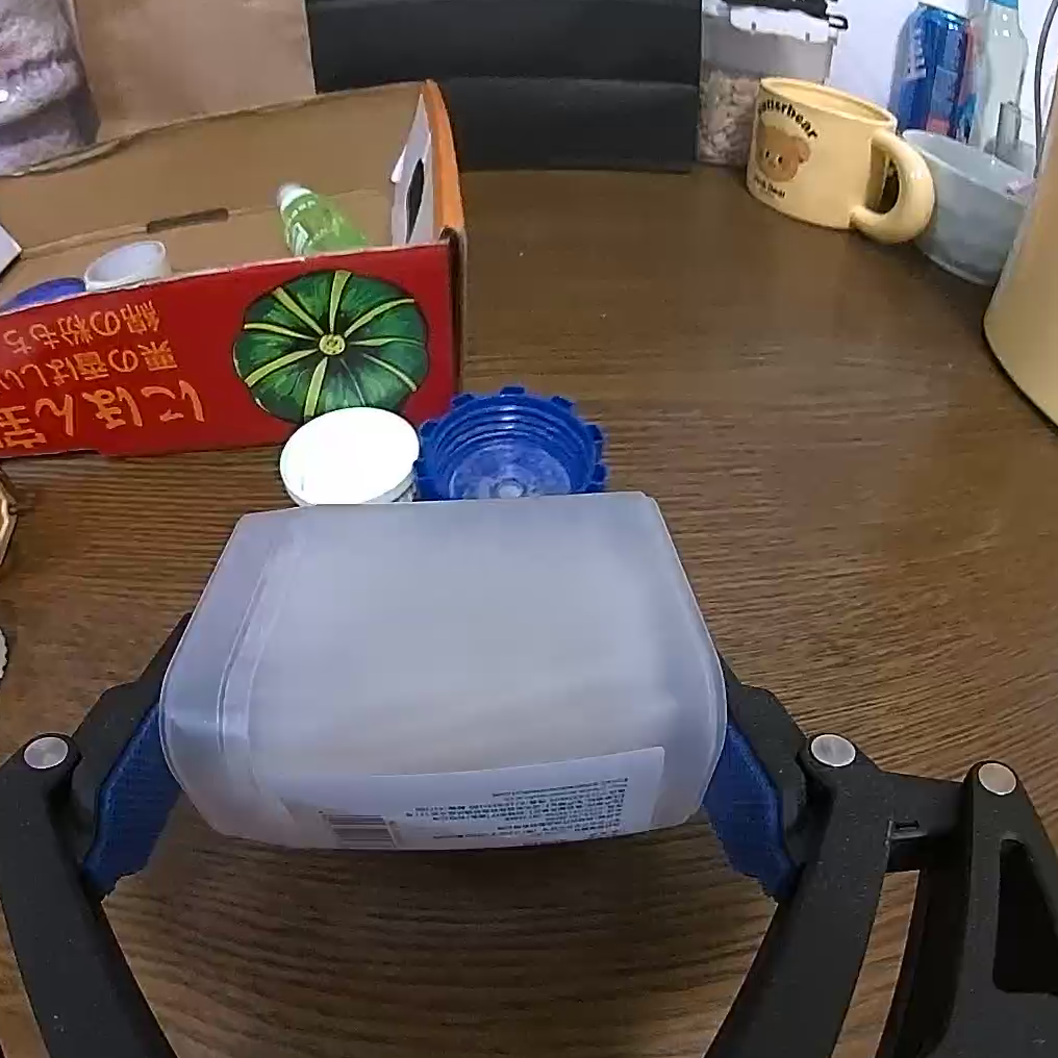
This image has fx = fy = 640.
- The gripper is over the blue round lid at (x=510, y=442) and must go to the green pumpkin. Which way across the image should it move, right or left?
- left
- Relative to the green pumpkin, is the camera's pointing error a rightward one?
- yes
